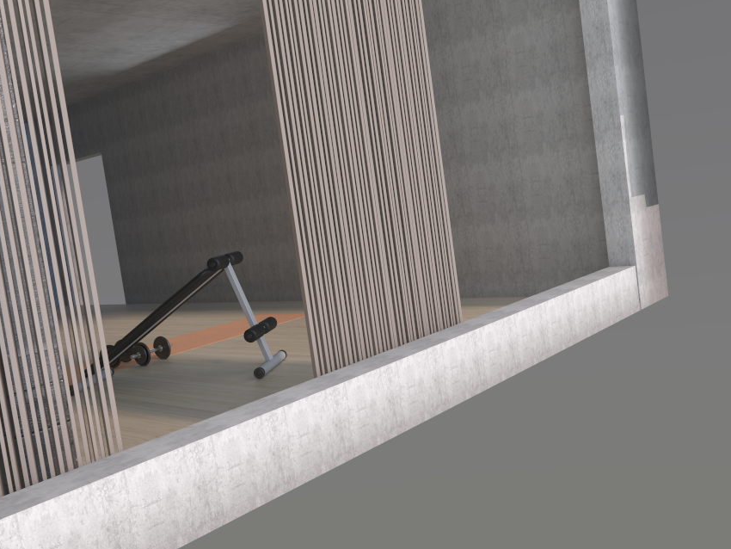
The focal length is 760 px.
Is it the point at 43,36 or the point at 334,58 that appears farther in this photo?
the point at 334,58

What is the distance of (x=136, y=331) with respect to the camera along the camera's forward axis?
15.4ft

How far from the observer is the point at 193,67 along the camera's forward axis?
8.49m

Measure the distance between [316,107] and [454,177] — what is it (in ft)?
10.9

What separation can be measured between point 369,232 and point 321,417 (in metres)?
0.95

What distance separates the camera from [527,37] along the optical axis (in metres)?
5.82

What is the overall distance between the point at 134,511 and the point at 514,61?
15.4 feet

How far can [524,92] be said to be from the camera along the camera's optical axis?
592cm

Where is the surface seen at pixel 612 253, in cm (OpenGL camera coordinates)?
(172, 15, -534)

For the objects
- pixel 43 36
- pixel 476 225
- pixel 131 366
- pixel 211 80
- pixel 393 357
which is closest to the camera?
pixel 43 36

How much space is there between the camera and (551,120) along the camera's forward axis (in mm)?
5811

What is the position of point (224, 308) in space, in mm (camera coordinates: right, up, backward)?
(-1532, -368, -8234)

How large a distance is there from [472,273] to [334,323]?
3.36m

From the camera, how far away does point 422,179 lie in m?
3.83

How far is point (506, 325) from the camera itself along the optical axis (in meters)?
3.98

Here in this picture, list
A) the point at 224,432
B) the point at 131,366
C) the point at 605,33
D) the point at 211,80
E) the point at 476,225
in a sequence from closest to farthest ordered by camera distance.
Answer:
the point at 224,432, the point at 605,33, the point at 131,366, the point at 476,225, the point at 211,80

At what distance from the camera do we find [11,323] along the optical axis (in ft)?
7.56

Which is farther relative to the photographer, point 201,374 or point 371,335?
point 201,374

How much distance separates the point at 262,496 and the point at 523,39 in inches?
172

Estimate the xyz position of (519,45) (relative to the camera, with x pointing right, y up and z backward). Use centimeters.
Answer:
(118, 177, -588)

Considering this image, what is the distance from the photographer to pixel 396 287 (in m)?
3.65

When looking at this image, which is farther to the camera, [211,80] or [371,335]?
[211,80]

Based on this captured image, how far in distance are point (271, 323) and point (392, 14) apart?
207cm
